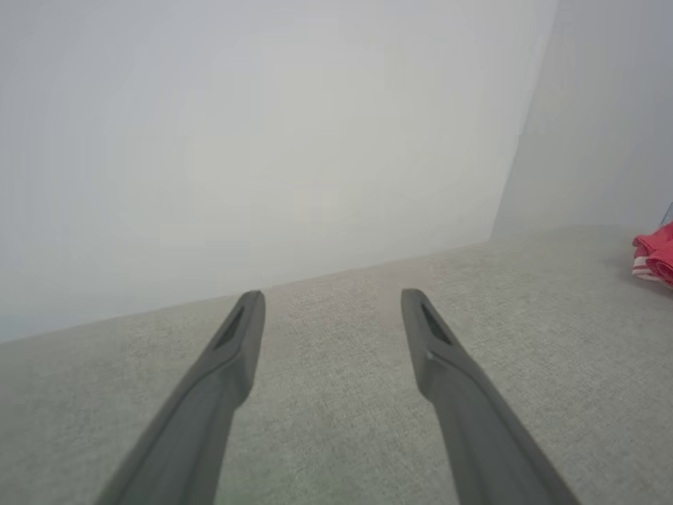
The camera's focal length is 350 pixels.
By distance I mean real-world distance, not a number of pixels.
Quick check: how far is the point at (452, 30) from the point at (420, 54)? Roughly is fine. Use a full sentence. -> The segment joining the point at (452, 30) and the point at (420, 54) has a length of 58mm.
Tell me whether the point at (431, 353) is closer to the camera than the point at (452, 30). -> yes
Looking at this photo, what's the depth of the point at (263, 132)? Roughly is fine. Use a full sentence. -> From where the picture was taken, the point at (263, 132) is about 411mm away.
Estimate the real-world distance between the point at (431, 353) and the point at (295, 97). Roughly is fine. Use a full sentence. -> The distance from the point at (431, 353) to the point at (295, 97) is 396mm.
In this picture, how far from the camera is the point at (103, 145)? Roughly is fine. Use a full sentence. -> The distance from the camera to the point at (103, 145) is 349mm.
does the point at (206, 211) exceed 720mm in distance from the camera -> no
